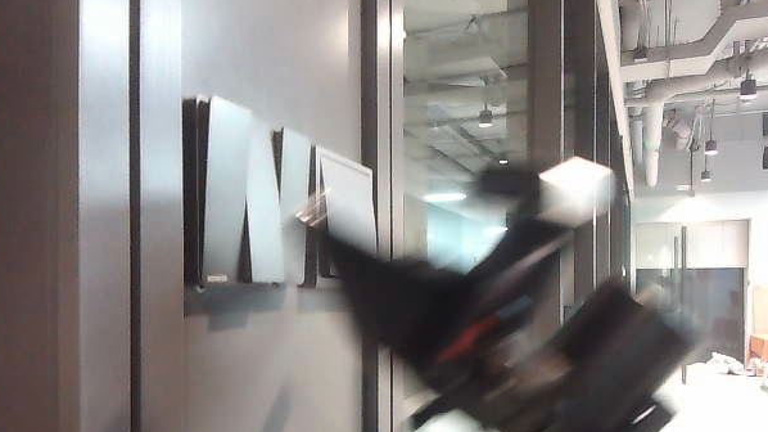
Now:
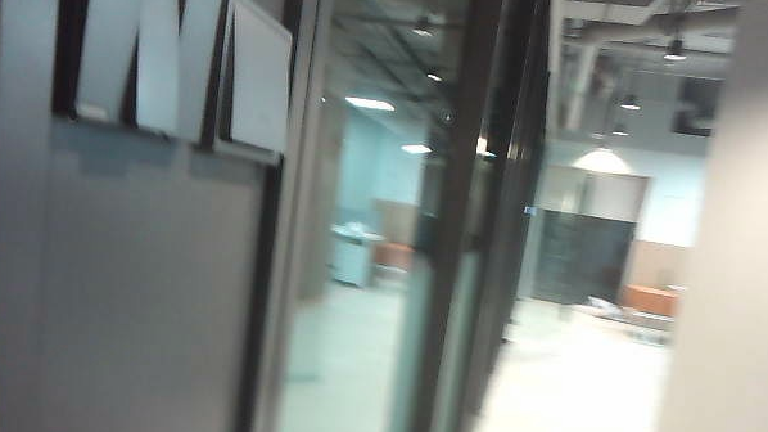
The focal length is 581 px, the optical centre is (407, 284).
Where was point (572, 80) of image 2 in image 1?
[645, 138]
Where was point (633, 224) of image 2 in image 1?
[743, 269]
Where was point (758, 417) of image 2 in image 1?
out of view
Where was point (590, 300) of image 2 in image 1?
[711, 356]
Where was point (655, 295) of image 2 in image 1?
out of view
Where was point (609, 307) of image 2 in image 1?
[734, 362]
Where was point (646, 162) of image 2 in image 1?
[743, 204]
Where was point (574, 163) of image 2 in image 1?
[665, 218]
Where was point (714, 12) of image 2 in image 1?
out of view
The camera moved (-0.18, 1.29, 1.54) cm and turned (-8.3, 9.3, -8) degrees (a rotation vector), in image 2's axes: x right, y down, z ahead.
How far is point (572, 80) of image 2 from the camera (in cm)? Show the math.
In image 1: (645, 138)
Lens distortion: small
Without the rotation = (645, 138) rotated by (8.3, -9.3, 8) degrees = (572, 84)
Parallax in y = 84 − 80 = 4 px, too small to triangulate
Estimated depth ≈ 372.4 cm
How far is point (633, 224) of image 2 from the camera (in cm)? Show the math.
In image 1: (743, 269)
Lens distortion: small
Without the rotation = (743, 269) rotated by (8.3, -9.3, 8) degrees = (634, 226)
Parallax in y = 226 − 224 = 2 px, too small to triangulate
Estimated depth ≈ 399.5 cm
